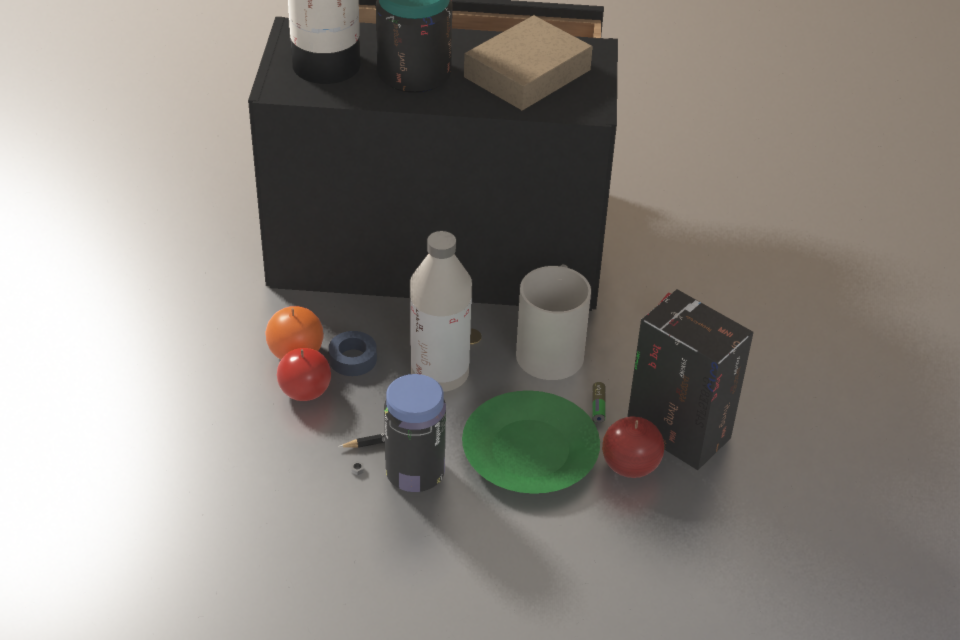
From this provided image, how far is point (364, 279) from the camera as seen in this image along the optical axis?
1779 mm

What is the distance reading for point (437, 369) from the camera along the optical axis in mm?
1657

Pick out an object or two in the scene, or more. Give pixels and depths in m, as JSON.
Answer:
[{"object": "plate", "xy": [531, 442], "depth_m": 1.625}, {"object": "box", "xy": [689, 376], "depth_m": 1.535}]

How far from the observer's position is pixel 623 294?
5.938ft

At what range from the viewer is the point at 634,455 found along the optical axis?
1557 mm

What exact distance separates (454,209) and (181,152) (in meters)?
0.483

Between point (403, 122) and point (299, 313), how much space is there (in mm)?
248

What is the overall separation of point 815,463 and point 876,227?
1.411ft

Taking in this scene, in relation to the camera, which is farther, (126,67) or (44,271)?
(126,67)

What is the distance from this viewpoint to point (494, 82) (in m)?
1.627

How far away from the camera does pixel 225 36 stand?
2198 mm

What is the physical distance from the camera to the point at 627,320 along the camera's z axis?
177.6 centimetres

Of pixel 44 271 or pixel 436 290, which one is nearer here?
pixel 436 290

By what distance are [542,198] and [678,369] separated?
0.267m

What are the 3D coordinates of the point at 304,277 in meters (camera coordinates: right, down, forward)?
(-0.210, -0.051, 1.784)

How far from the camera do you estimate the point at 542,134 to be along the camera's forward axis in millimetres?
1615

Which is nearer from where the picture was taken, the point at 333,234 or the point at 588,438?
the point at 588,438

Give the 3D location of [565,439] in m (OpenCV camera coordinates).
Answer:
(0.093, 0.131, 1.629)
